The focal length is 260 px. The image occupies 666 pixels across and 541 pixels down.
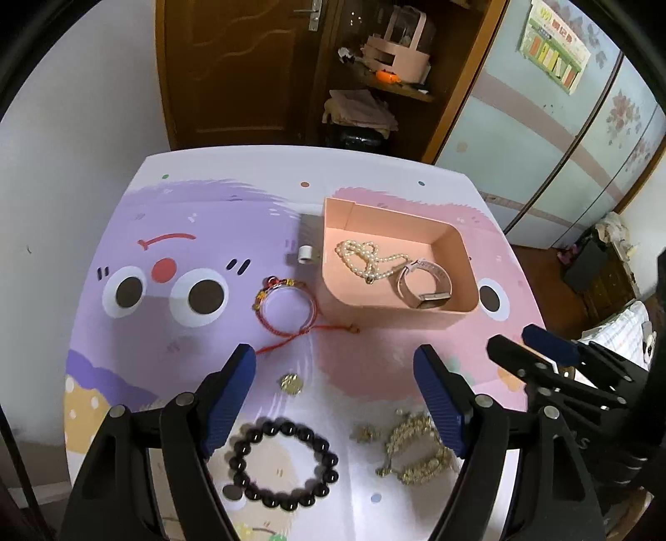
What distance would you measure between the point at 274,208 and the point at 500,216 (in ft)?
4.502

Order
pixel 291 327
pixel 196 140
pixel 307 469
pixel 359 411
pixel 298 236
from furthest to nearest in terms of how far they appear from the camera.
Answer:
1. pixel 196 140
2. pixel 298 236
3. pixel 291 327
4. pixel 359 411
5. pixel 307 469

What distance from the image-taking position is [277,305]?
0.829 feet

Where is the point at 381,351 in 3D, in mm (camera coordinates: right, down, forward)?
(50, 69, 247)

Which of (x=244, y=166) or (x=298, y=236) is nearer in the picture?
(x=298, y=236)

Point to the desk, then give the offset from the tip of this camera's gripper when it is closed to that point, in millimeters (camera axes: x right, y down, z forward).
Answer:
[125,354], offset (-208, 38, 60)

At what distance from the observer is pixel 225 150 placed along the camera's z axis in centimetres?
37.2

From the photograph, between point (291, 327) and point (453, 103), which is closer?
point (291, 327)

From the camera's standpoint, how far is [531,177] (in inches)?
36.19

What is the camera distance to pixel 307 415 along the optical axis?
0.669 feet

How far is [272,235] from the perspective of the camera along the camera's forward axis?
29.6cm

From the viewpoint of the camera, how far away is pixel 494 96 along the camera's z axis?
1.907ft

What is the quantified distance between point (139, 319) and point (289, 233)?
20.1 centimetres

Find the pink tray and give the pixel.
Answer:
(454,312)

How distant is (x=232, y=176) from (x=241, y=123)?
3.985ft

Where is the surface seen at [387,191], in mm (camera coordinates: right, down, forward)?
(89, -144, 382)

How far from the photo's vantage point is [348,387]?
0.732 feet

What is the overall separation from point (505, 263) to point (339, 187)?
302 millimetres

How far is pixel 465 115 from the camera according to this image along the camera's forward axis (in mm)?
674
